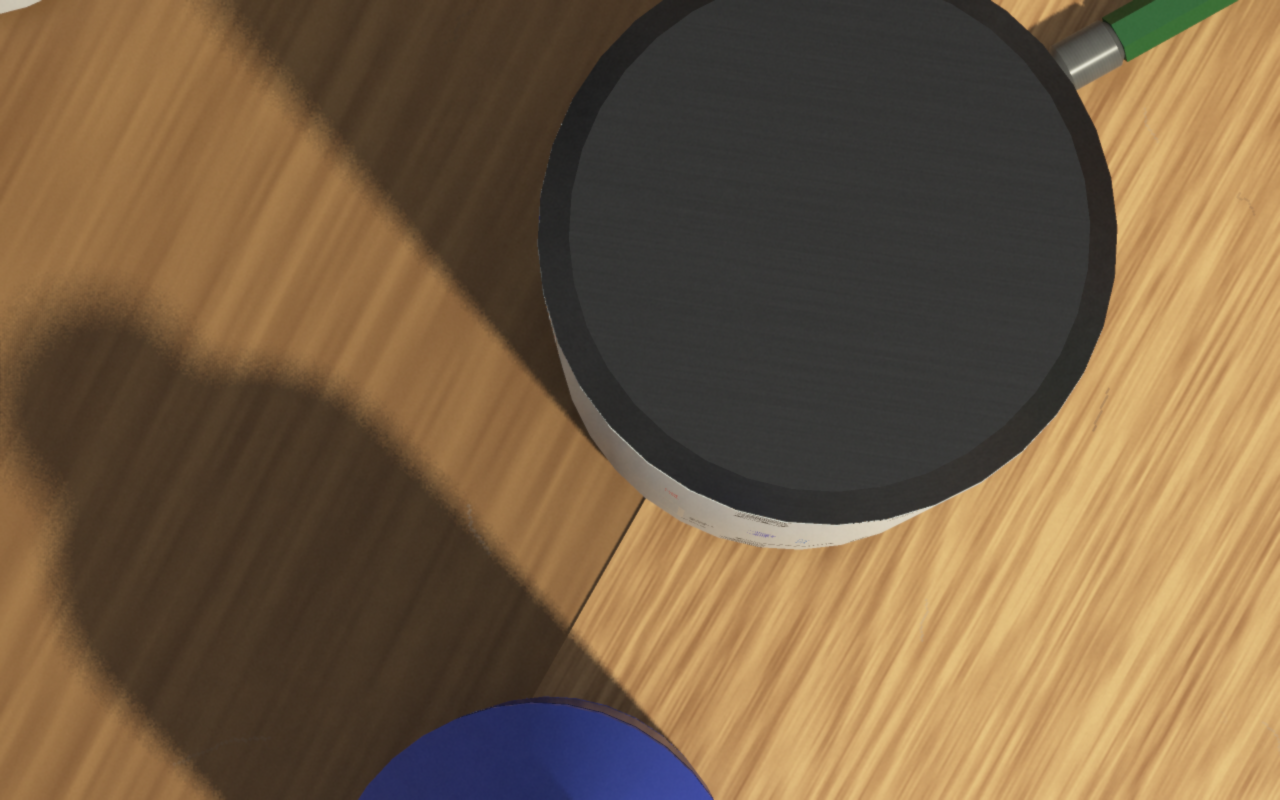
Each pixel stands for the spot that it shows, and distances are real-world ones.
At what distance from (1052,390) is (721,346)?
42 mm

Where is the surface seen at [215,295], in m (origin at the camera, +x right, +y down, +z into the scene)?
(-0.067, -0.017, 0.552)

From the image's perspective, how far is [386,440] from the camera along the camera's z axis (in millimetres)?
550

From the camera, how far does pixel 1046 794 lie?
54.6 centimetres

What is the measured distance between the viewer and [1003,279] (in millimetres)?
441

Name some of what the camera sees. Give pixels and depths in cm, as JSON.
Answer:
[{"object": "can", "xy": [823, 258], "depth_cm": 44.1}]

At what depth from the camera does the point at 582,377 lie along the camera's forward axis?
44.3 centimetres

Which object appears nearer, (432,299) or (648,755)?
(648,755)

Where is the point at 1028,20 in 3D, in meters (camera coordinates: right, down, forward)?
(0.062, -0.060, 0.554)

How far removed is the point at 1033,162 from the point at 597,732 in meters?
0.094

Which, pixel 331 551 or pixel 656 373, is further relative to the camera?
pixel 331 551

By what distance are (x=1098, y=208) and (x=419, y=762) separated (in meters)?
0.114

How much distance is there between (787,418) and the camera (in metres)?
0.439

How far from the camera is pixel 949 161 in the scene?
1.450ft

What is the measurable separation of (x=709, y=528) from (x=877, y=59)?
0.105 m

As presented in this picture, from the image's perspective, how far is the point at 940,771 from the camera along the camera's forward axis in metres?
0.546

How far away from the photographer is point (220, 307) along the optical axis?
552 millimetres
